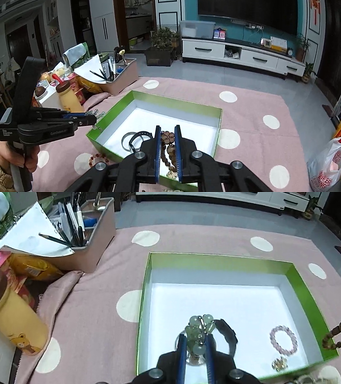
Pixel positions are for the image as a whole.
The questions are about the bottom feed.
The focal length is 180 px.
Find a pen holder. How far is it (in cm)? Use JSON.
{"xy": [99, 231], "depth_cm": 32.7}
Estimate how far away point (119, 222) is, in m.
1.312
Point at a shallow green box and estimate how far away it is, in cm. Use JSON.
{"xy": [305, 290], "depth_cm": 28.0}
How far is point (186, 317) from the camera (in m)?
0.292
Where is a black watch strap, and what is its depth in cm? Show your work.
Pixel: (229, 334)
Edge pixels: (220, 319), (235, 352)
Apparent size = √((235 − 220)² + (352 − 319)²) = 36 px
Actual size ≈ 5.6 cm
Distance = focal length × actual size ÷ apparent size = 180 × 5.6 ÷ 36 = 28.0 cm
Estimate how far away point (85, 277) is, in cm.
32.1
